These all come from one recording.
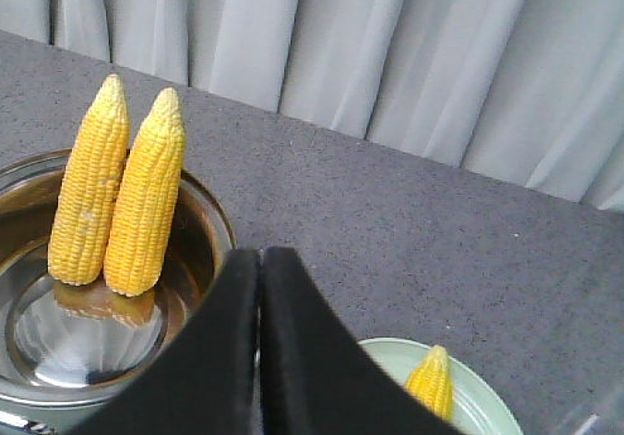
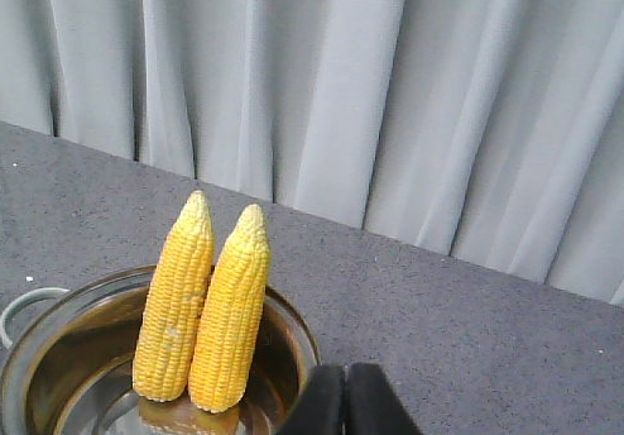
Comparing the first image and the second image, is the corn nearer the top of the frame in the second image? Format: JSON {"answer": "no"}
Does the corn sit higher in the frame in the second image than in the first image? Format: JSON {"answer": "no"}
